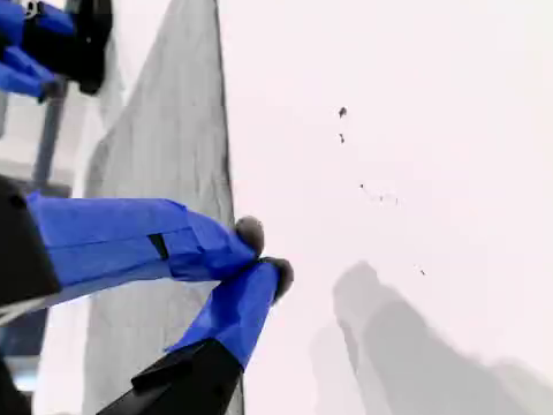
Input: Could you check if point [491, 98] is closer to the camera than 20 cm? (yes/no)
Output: Yes.
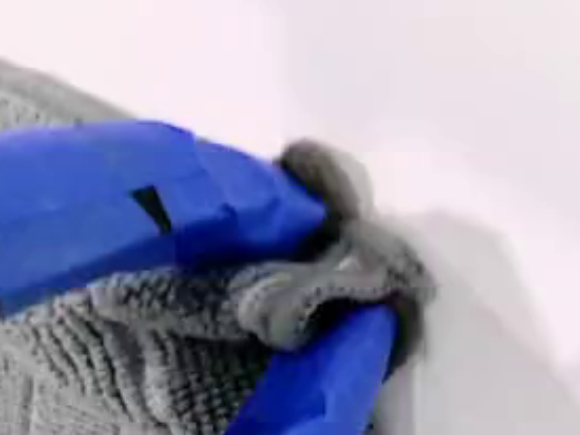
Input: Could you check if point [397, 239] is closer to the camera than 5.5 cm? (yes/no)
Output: No.
